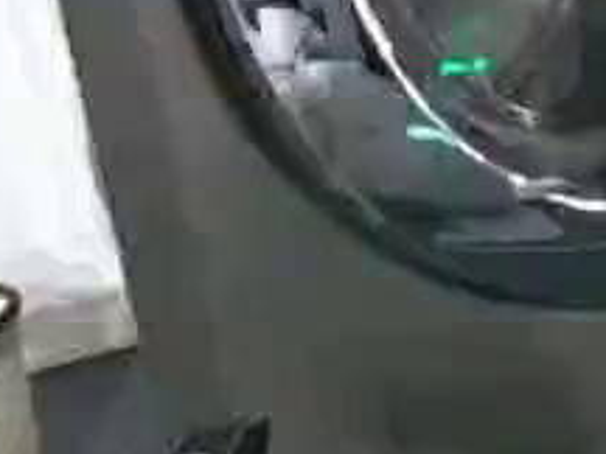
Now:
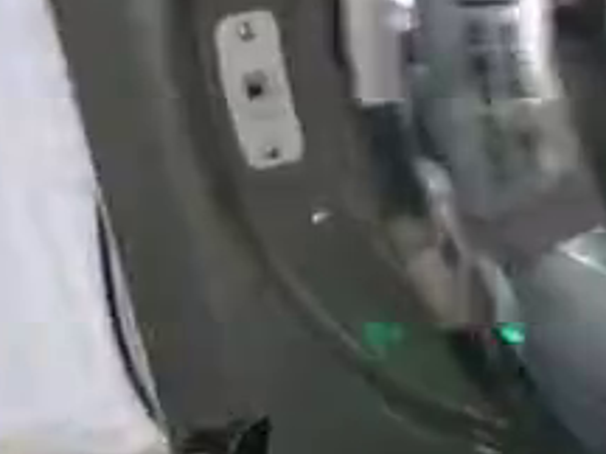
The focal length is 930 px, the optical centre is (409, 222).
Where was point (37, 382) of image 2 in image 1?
[13, 207]
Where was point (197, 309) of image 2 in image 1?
[148, 116]
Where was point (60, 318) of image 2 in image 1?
[38, 144]
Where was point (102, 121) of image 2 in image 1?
out of view
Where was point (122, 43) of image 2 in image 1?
out of view
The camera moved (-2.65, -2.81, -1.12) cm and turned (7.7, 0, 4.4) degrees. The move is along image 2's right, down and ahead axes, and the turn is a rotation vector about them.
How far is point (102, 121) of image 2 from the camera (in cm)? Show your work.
Match in image 1: out of view, so can't triangulate
Depth by eye ≈ 51.2 cm
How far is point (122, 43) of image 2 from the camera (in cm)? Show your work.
Match in image 1: out of view, so can't triangulate
Depth by eye ≈ 49.9 cm
